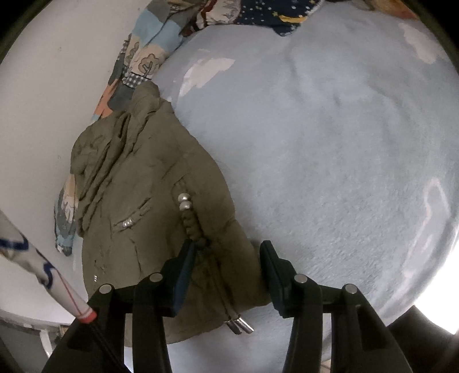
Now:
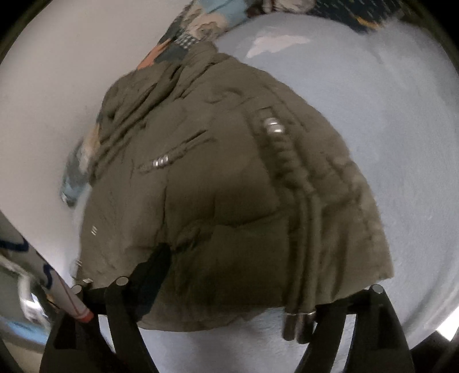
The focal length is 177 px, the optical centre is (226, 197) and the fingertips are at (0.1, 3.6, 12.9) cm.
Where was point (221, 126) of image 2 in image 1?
[157, 195]
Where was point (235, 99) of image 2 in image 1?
[163, 168]
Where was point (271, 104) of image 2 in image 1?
[183, 175]
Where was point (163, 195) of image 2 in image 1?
[135, 251]
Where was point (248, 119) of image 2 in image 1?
[171, 190]
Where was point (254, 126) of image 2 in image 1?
[175, 197]
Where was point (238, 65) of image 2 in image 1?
[166, 122]
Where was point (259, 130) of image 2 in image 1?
[177, 203]
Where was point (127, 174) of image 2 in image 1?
[107, 230]
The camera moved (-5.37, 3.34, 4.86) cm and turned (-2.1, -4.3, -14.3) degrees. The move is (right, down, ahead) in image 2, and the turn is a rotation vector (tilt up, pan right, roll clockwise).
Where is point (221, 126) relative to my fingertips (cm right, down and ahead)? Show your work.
Match in image 1: (157, 195)
Lens distortion: small
With the camera's turn undone = (157, 195) rotated by (2.1, 4.3, 14.3) degrees = (175, 174)
Shift in y = 174 - 126 = 48 px
Pixels from centre = 174 - 197 = -23 px
Depth = (focal length * move down - pixels from centre * move ahead) / shift = (177 * 3.34 - (-23) * 4.86) / 48 = (591.18 - (-111.78)) / 48 = 702.96 / 48 = 14.6 cm
Right of the camera: about -0.4 cm
Down from the camera: about -6.2 cm
From the fingertips = (right, down, depth) - fingertips = (-0.4, -6.2, 14.6) - (0.1, 3.6, 12.9) = (-0.5, -9.8, 1.7) cm
If I closed now, would that point be between the fingertips? no
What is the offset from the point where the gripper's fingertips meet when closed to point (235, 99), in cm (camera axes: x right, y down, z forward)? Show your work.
Match in image 1: (163, 168)
Lens distortion: too large to triangulate
Estimated depth: about 14.3 cm
Right of the camera: about 0.8 cm
Down from the camera: about -8.9 cm
From the fingertips = (right, down, depth) - fingertips = (0.8, -8.9, 14.3) - (0.1, 3.6, 12.9) = (0.7, -12.5, 1.4) cm
If I closed now, would that point be between the fingertips? no
